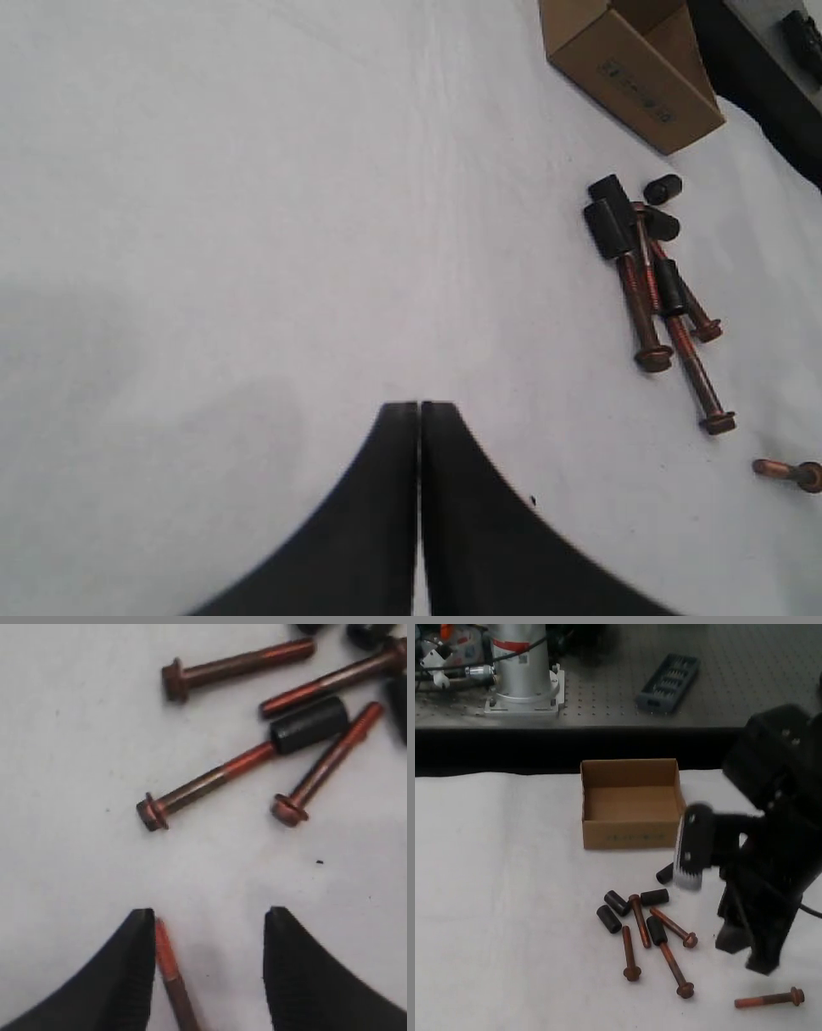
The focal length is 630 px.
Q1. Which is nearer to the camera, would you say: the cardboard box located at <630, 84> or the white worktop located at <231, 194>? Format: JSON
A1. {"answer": "white worktop"}

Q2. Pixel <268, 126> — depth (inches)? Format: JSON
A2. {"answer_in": 9.4}

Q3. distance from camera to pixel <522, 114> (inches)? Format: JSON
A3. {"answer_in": 14.8}

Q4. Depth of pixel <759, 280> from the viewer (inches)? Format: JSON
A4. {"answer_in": 20.9}

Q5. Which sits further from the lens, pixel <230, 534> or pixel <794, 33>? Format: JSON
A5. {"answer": "pixel <794, 33>"}

